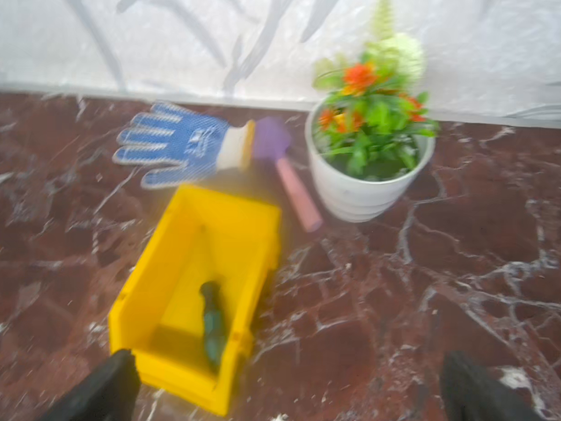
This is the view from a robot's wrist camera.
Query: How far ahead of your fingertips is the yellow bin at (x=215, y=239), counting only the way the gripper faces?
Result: Close to 0.27 meters.
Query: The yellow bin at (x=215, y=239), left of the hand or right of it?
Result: Left, judging by the image.
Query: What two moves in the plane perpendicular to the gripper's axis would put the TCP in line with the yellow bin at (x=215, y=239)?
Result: It's 0.10 meters to the left and 0.15 meters down in the gripper's frame.
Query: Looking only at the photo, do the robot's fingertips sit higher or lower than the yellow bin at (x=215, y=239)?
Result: The robot's fingertips are lower in the photo.
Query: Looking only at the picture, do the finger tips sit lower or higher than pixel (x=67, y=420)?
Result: The finger tips are higher in the picture.
